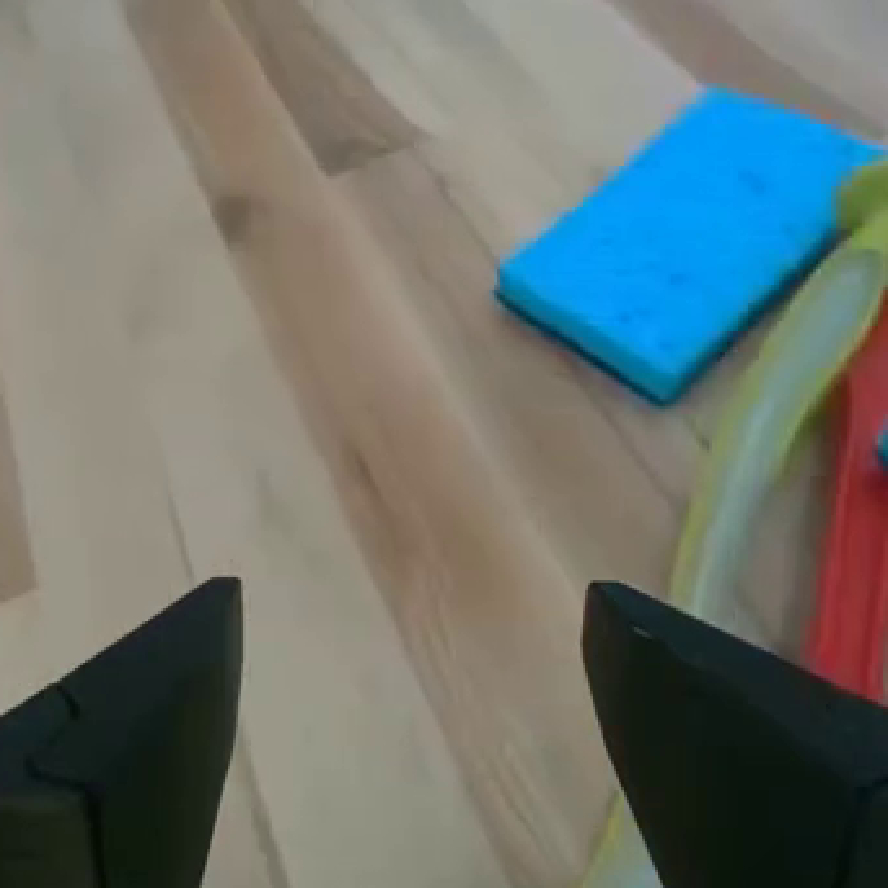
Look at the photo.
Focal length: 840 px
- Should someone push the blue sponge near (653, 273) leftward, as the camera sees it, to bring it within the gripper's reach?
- yes
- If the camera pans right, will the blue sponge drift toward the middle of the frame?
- yes
